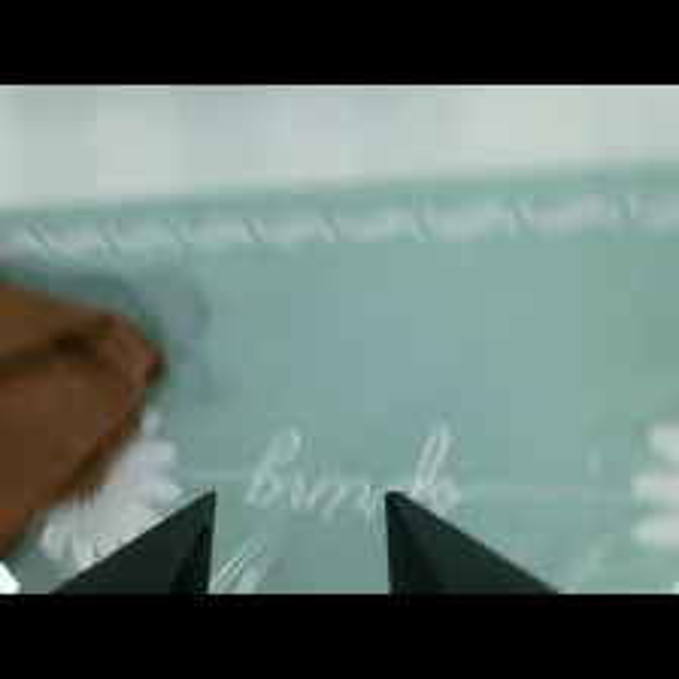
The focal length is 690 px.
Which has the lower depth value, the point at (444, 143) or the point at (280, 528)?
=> point at (444, 143)
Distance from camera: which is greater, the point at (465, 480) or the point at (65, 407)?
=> point at (65, 407)
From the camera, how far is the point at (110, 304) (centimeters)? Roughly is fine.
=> 34
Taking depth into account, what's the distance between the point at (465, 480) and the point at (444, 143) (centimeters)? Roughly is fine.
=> 14
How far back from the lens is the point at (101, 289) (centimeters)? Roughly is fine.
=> 33
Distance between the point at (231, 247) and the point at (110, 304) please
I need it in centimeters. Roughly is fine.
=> 7
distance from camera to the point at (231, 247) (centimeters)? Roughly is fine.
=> 31
